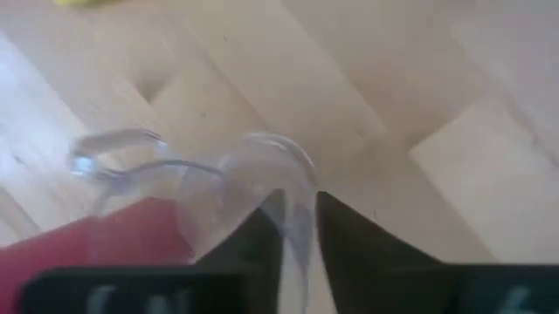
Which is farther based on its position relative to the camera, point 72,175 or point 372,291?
point 72,175

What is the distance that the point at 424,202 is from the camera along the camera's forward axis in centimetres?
15.8

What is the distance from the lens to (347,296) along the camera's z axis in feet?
0.261

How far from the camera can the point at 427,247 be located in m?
0.164

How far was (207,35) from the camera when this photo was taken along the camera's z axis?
0.161 meters

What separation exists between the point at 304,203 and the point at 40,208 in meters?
0.205

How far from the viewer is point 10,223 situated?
22.6 centimetres

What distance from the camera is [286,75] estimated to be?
0.158 meters

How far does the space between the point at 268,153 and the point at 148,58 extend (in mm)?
94

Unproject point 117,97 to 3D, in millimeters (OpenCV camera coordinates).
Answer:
(-105, -39, 181)

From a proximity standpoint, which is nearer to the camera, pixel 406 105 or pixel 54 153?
pixel 406 105

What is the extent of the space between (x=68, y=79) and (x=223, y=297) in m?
0.212

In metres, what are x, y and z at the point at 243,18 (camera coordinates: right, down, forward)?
(-0.021, -0.077, 0.155)

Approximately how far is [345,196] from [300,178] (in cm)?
2.9

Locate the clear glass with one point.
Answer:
[236, 188]

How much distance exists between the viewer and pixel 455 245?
160 millimetres

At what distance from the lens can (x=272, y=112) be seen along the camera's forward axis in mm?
163

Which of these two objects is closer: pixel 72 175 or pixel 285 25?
pixel 285 25
